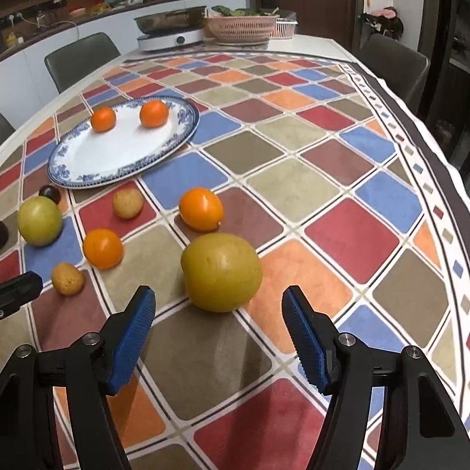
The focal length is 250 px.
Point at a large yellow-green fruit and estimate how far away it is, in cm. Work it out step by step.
Location: (220, 264)
Edge pixels: (214, 233), (230, 311)
Size in pixels = sqrt((230 - 214)^2 + (311 - 233)^2) = 80 px
True size: about 4.6 cm
Depth = focal length * true size / size in pixels = 250 * 4.6 / 80 = 14.4 cm
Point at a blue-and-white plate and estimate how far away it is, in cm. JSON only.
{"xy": [87, 158], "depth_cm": 28.4}
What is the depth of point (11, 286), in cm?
10.2
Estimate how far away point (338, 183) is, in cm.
22.5
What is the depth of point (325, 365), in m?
0.07
